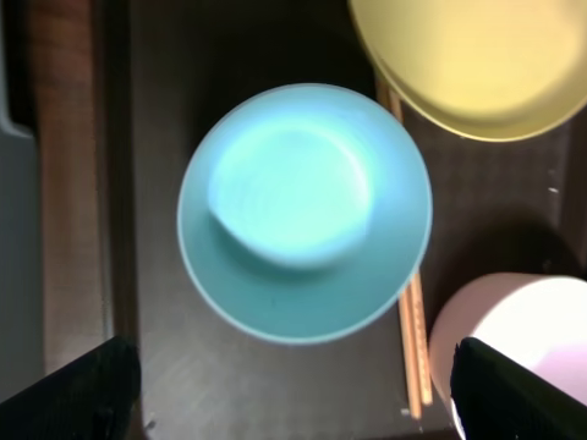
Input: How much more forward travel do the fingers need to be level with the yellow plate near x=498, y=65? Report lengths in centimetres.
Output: 18.3 centimetres
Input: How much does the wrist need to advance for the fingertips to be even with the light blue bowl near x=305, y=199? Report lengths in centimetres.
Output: 13.5 centimetres
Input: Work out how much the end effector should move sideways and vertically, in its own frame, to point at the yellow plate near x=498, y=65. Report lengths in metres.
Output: right by 0.125 metres and up by 0.052 metres
